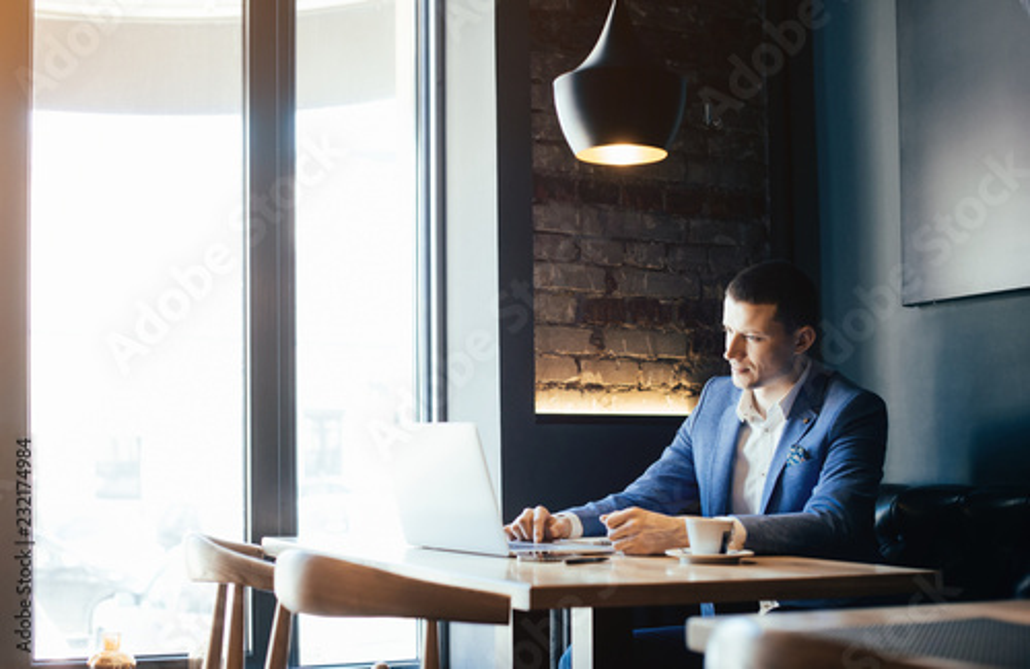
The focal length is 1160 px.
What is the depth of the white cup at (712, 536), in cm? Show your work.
Edge pixels: (685, 528), (734, 528)
Actual size ~ 8.6 cm
Size in the image = 734 - 685 = 49 px
Distance from the camera = focal length * actual size / size in the image = 1160 * 8.6 / 49 = 203.6 cm
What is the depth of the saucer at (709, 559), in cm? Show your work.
Edge pixels: (665, 554), (753, 557)
Actual size ~ 15.5 cm
Size in the image = sqrt((753 - 665)**2 + (557 - 554)**2) = 88 px
Distance from the camera = focal length * actual size / size in the image = 1160 * 15.5 / 88 = 204.3 cm
